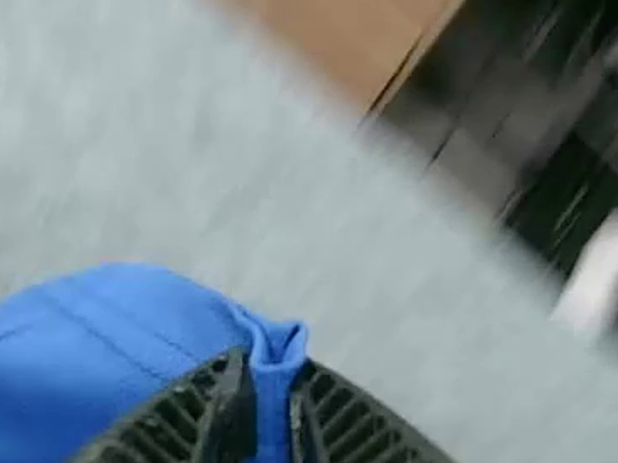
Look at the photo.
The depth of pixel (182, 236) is 399 millimeters.
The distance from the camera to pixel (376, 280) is 426 millimeters.
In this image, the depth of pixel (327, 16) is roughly 1189 millimeters.
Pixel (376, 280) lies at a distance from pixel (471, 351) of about 66 millimeters.
